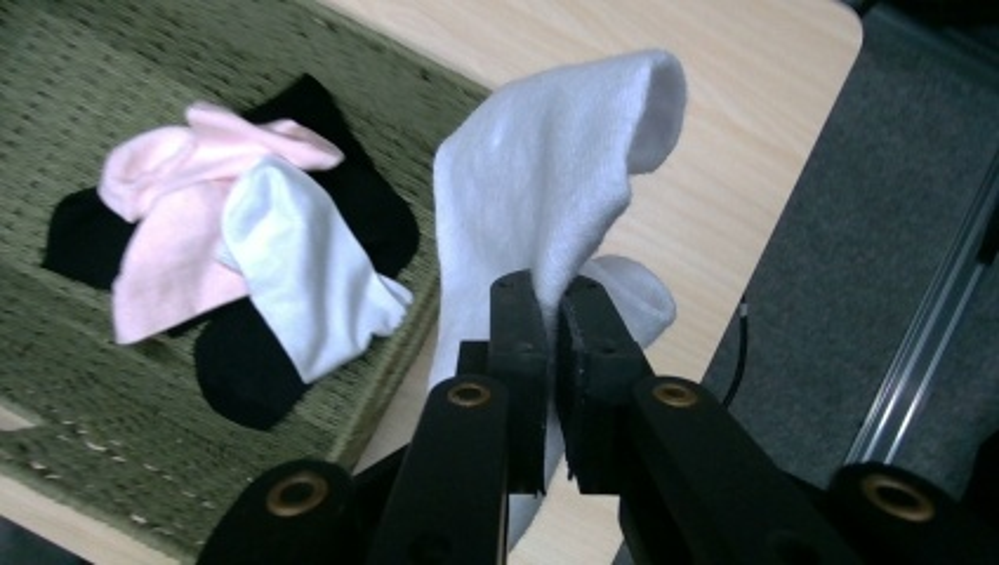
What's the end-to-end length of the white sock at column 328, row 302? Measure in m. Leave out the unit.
0.130
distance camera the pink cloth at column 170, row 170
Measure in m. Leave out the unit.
0.333
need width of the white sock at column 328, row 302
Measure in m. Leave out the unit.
0.071
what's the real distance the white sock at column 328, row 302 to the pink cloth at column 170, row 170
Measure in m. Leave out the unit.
0.139
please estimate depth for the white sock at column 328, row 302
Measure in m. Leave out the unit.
0.320
